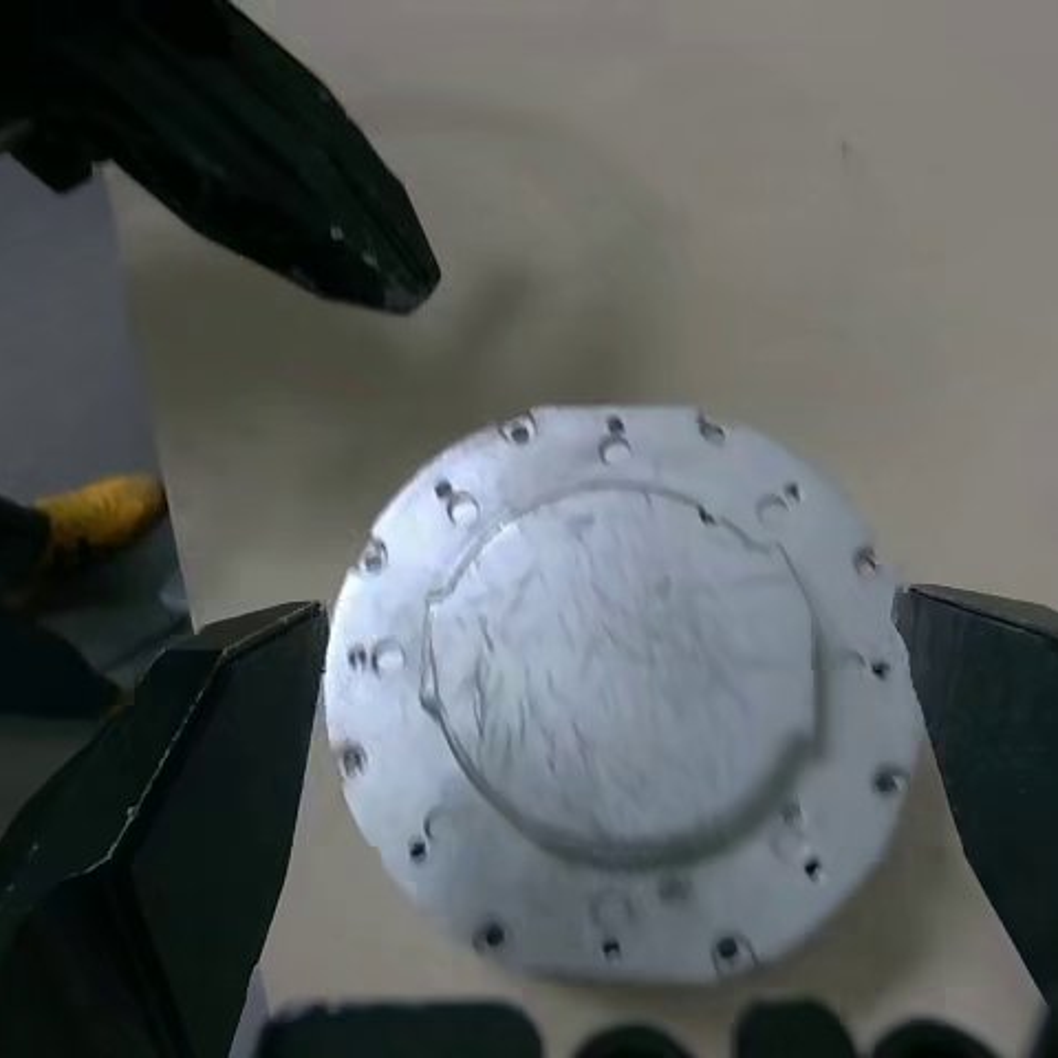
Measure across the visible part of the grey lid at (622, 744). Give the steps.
Real size ≈ 8.3 cm
Edge pixels: (622, 406), (622, 981)
Size in pixels = 981 - 406 = 575 px
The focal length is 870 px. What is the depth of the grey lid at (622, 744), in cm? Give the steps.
Distance = focal length × real size / size in pixels = 870 × 8.3 / 575 = 12.6 cm
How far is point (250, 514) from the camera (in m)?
0.19
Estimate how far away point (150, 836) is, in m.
0.06
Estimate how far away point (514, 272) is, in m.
0.22
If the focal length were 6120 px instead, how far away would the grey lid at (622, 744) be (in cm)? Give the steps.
Distance = focal length × real size / size in pixels = 6120 × 8.3 / 575 = 88.3 cm
